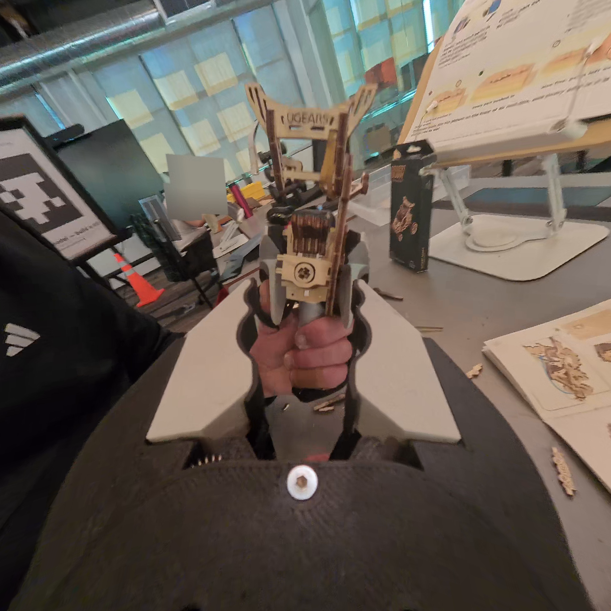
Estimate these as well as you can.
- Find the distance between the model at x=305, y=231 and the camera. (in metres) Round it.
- 0.15 metres from the camera.
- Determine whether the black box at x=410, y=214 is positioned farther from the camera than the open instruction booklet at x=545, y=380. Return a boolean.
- true
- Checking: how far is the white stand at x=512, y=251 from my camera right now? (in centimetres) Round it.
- Looks like 41 centimetres.
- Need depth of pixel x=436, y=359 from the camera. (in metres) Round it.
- Around 0.08 metres.
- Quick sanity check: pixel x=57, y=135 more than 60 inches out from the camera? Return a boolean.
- true
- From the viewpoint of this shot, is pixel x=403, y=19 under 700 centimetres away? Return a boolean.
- true
